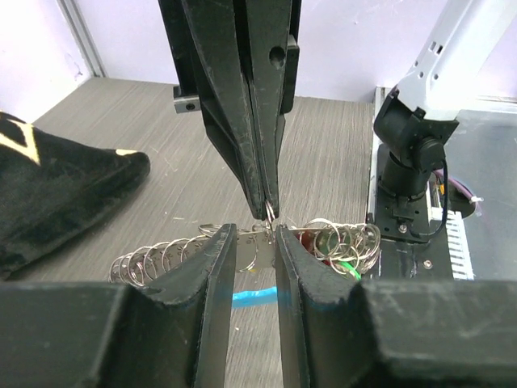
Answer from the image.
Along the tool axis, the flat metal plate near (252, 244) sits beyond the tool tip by 0.6 cm.
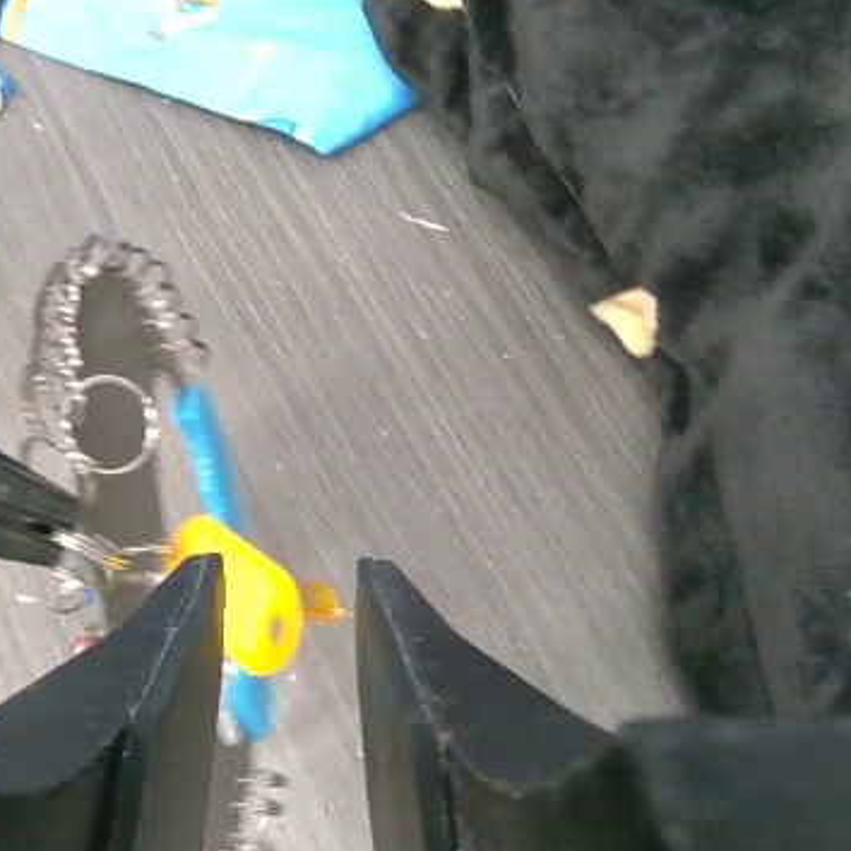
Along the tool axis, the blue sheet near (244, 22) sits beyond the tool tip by 43.1 cm.
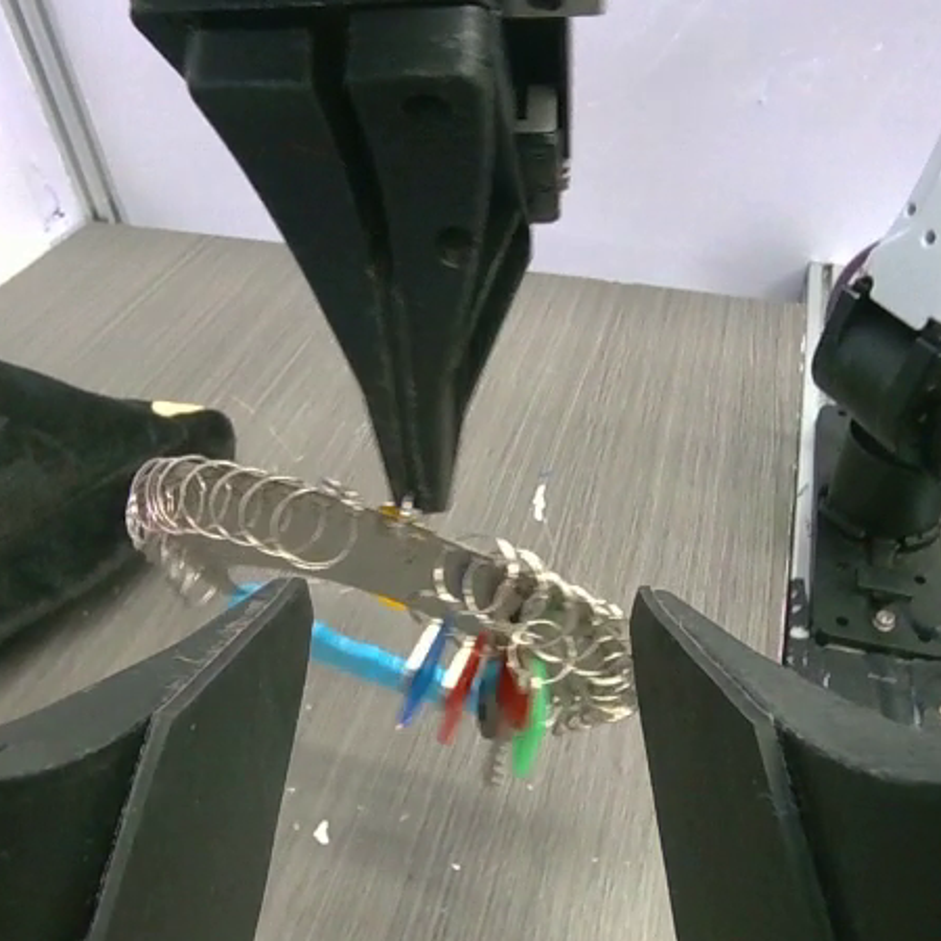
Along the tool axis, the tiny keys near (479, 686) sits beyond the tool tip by 2.8 cm.
